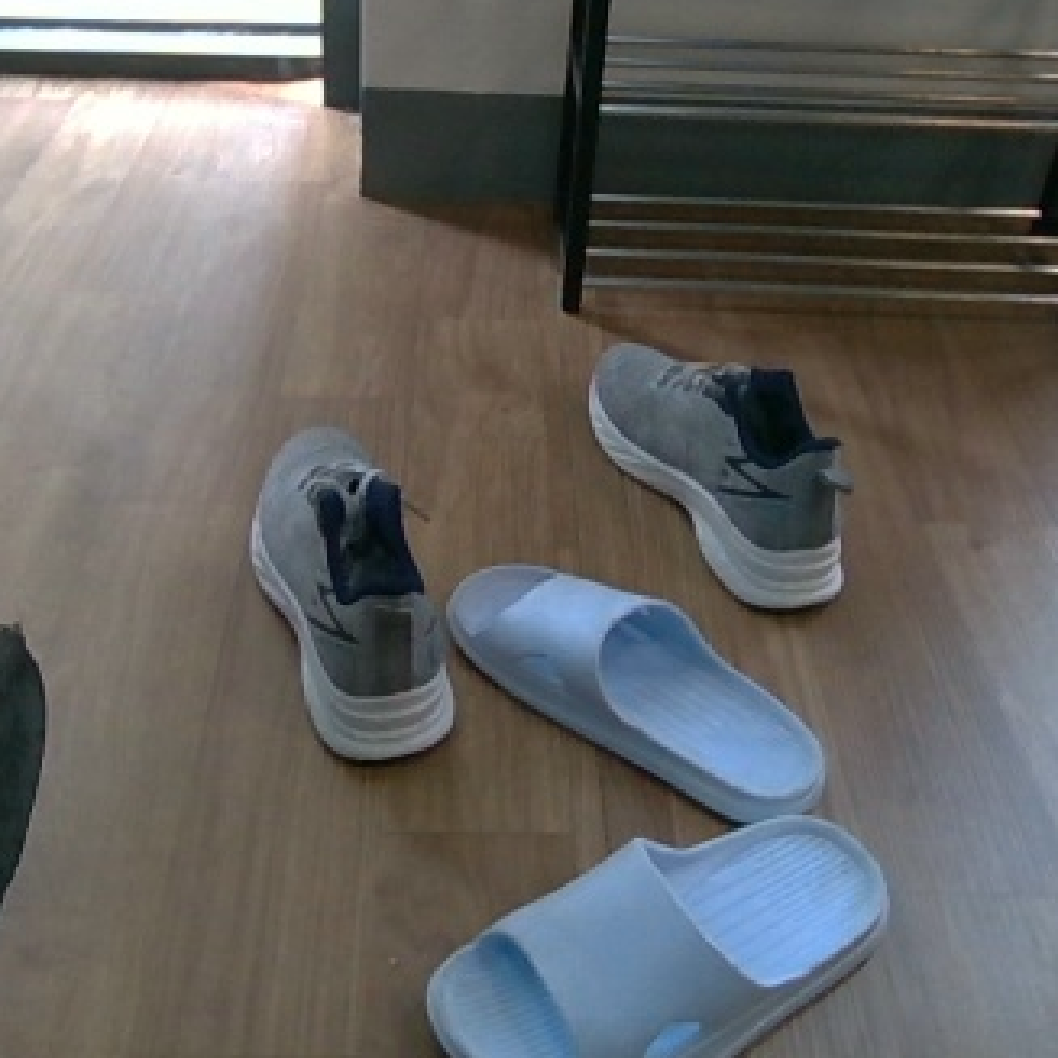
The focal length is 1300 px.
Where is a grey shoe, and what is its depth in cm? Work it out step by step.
Position in the image: (716, 435)
Edges: (635, 345), (839, 570)
Size in pixels = √((839 - 635)² + (570 - 345)²) = 304 px
Actual size ≈ 21.7 cm
Depth = focal length × actual size / size in pixels = 1300 × 21.7 / 304 = 92.8 cm
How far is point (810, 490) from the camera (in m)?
0.818
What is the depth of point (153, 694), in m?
0.774
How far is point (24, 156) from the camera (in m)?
1.441
